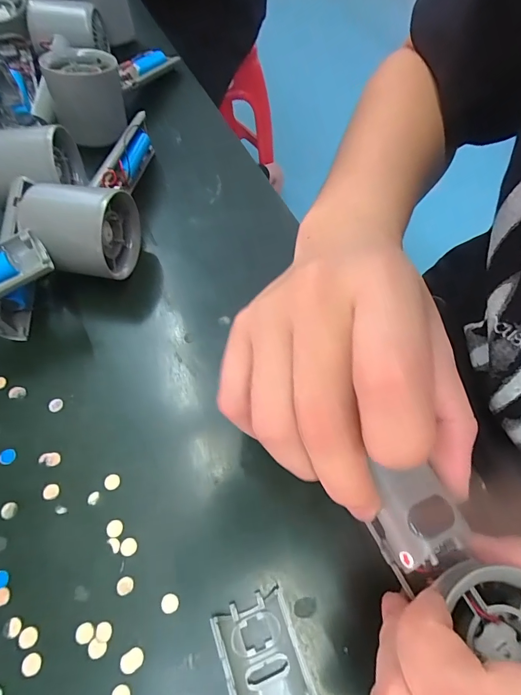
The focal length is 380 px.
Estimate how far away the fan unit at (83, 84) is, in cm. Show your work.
Edge pixels: (60, 36), (78, 145)
True span ≈ 9.6 cm
Span in pixels = sqrt((78 - 60)^2 + (145 - 36)^2) = 110 px
Distance from the camera = focal length * true span / span in pixels = 380 * 9.6 / 110 = 33.2 cm
